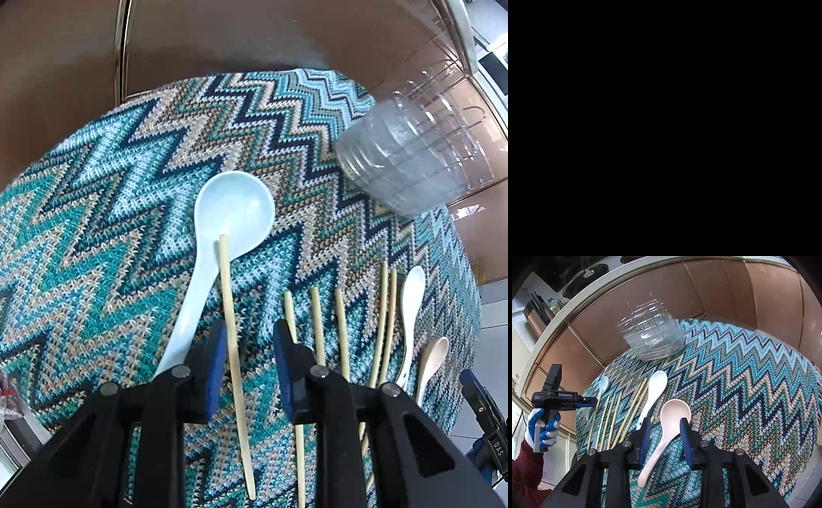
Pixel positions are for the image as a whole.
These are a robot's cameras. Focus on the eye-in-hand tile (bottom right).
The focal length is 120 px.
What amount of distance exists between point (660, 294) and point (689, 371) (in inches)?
15.74

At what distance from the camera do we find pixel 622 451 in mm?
70

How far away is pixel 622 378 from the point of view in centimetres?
33.6

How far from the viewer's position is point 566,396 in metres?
0.195

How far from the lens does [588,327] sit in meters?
0.349

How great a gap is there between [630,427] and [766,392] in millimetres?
250

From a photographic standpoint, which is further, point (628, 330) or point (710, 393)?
point (628, 330)

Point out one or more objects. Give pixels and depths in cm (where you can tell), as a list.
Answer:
- clear plastic holder (651, 337)
- pink spoon (667, 430): 17.2 cm

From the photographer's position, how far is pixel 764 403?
0.433ft

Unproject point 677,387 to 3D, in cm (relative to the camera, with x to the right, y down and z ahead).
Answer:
(2.4, -0.6, 22.6)

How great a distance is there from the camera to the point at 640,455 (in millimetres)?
72

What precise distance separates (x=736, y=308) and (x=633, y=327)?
0.746 meters

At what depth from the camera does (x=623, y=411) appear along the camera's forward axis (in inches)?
9.77

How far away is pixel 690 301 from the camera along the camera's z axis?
1.448ft

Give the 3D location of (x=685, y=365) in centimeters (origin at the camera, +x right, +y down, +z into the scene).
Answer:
(4.4, -5.6, 25.5)

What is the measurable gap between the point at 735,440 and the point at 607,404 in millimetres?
295

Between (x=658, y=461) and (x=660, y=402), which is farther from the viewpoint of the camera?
(x=660, y=402)

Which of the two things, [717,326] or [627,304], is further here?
[627,304]
